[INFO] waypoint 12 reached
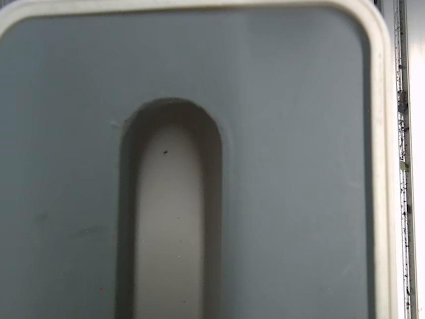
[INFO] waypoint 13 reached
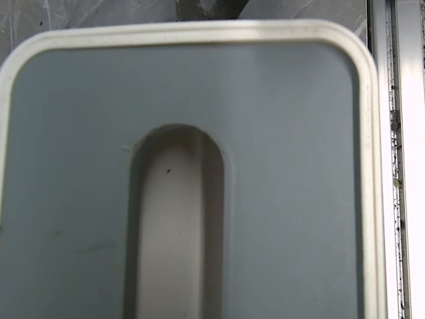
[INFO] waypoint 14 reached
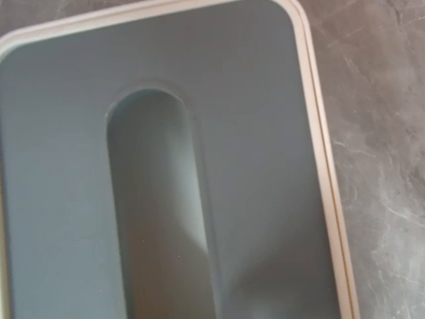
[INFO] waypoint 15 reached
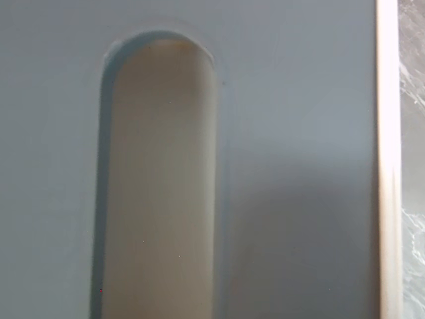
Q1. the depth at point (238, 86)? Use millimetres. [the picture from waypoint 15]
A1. around 88 millimeters

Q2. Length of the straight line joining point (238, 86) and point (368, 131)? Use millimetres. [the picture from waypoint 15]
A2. around 35 millimeters

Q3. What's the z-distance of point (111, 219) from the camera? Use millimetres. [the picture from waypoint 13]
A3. around 111 millimeters

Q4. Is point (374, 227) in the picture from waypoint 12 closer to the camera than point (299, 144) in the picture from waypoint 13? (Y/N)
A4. Y

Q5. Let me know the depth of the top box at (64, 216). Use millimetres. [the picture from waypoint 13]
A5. around 116 millimeters

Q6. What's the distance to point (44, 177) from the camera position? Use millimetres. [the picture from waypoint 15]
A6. around 99 millimeters

